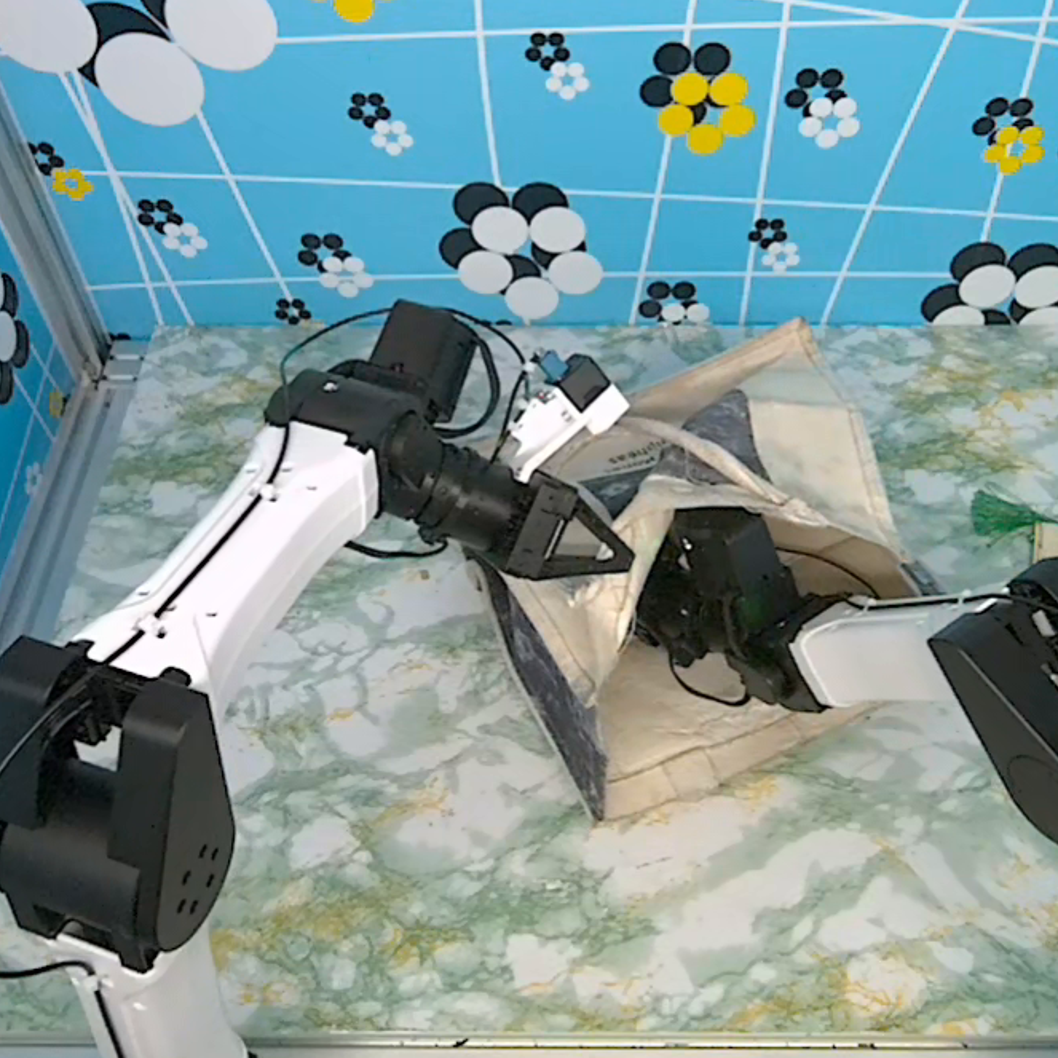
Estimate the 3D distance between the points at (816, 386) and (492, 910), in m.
0.488
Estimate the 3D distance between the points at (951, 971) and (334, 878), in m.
0.455
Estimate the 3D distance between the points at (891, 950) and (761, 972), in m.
0.096
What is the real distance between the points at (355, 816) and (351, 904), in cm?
6.7
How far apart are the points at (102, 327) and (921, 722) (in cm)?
91.2
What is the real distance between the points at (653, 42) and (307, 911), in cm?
75.5
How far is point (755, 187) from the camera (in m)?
1.133
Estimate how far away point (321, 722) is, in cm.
96.5
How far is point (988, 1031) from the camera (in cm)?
81.6
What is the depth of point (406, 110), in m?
1.063
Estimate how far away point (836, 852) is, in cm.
89.7
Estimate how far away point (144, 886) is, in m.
0.481
